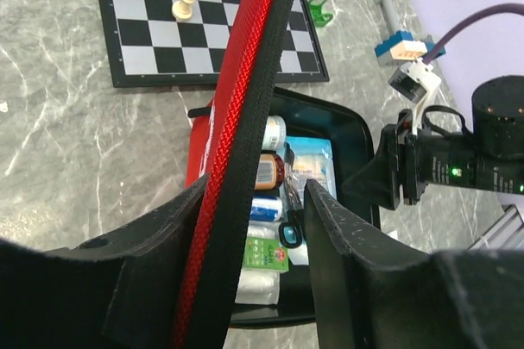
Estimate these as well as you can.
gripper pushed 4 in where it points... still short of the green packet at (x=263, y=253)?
No
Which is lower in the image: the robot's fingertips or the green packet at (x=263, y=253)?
The green packet at (x=263, y=253)
